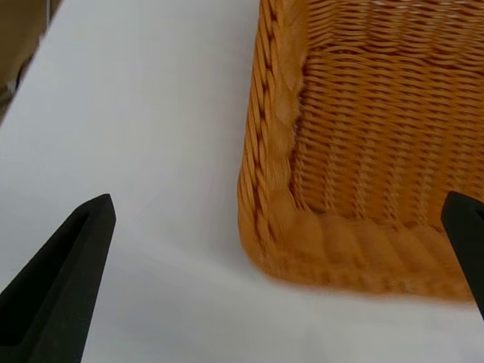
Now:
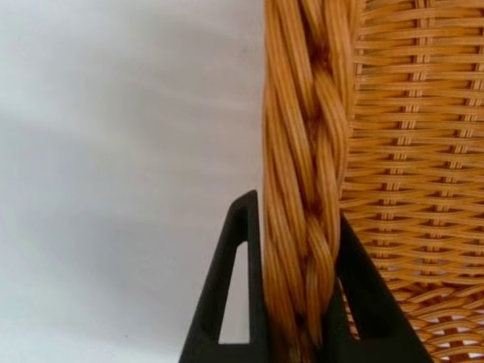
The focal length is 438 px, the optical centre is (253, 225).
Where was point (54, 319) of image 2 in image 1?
[166, 232]
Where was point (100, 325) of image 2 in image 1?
[192, 240]
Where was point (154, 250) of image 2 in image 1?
[229, 193]
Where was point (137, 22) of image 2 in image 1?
[235, 76]
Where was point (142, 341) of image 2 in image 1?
[215, 256]
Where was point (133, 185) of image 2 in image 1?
[223, 154]
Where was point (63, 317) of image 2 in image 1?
[171, 232]
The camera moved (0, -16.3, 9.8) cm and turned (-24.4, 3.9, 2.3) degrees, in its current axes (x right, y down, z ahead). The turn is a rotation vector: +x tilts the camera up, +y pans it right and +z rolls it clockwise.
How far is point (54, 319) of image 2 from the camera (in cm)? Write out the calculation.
Match in image 1: (166, 232)
Lens distortion: small
With the camera's turn undone = (166, 232) rotated by (24.4, -3.9, -2.3) degrees = (121, 38)
Shift in y = 38 - 319 = -281 px
Pixels from centre = 38 - 225 = -187 px
Depth = (focal length * move down - pixels from centre * move ahead) / shift = (438 * (-16.3) - (-187) * 9.8) / (-281) = (-7139.4 - (-1832.6)) / (-281) = -5306.8 / (-281) = 18.9 cm
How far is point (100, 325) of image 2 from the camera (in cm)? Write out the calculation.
Match in image 1: (192, 240)
Lens distortion: small
With the camera's turn undone = (192, 240) rotated by (24.4, -3.9, -2.3) degrees = (151, 46)
Shift in y = 46 - 325 = -279 px
Pixels from centre = 46 - 225 = -179 px
Depth = (focal length * move down - pixels from centre * move ahead) / shift = (438 * (-16.3) - (-179) * 9.8) / (-279) = (-7139.4 - (-1754.2)) / (-279) = -5385.2 / (-279) = 19.3 cm
